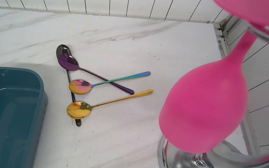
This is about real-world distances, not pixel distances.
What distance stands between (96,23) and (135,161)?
1.251 feet

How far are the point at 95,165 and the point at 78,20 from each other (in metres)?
0.39

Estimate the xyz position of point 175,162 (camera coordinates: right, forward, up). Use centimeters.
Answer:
(7.7, 29.7, -14.5)

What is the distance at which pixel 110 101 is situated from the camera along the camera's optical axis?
13.72 inches

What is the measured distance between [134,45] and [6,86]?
34.6 centimetres

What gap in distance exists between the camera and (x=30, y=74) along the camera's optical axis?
11.02 inches

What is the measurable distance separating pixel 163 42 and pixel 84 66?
0.780 feet

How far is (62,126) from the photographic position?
300 millimetres

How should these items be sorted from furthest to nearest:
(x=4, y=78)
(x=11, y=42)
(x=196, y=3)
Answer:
(x=196, y=3) → (x=11, y=42) → (x=4, y=78)

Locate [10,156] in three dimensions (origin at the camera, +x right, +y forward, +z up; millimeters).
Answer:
(-250, 247, -137)

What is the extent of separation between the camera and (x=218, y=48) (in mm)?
488

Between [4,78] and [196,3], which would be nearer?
[4,78]

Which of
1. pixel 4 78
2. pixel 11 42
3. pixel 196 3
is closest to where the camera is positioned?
pixel 4 78

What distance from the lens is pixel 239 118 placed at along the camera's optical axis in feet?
0.55

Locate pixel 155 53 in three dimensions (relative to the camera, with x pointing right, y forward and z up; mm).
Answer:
(54, 441, 76)

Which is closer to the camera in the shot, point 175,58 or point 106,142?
point 106,142

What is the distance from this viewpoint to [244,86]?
158 mm

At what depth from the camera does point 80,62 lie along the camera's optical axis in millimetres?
386

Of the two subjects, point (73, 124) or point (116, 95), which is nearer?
point (73, 124)

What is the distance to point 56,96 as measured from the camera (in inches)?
12.92

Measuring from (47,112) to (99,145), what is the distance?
142mm

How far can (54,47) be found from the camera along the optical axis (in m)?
0.39

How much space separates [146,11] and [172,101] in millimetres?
392
